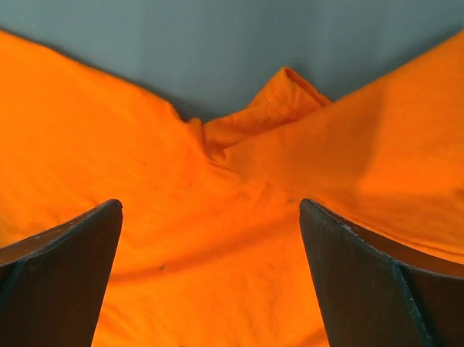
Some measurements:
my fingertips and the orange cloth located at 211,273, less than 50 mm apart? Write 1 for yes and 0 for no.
0

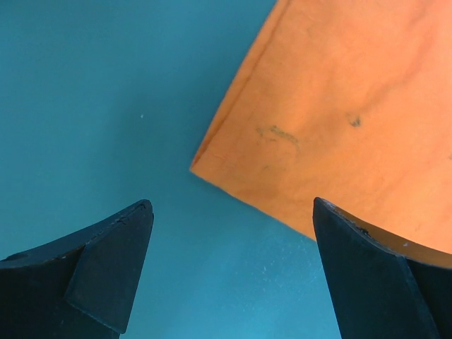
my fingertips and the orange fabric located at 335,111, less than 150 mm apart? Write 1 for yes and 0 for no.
1

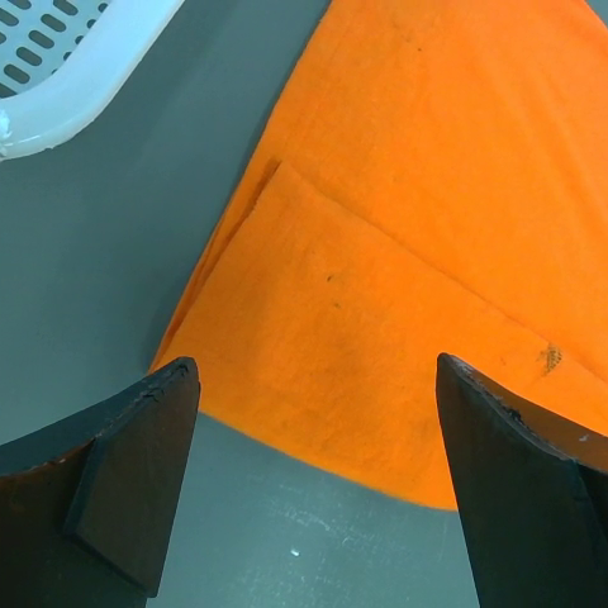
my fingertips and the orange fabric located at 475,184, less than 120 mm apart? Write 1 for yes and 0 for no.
0

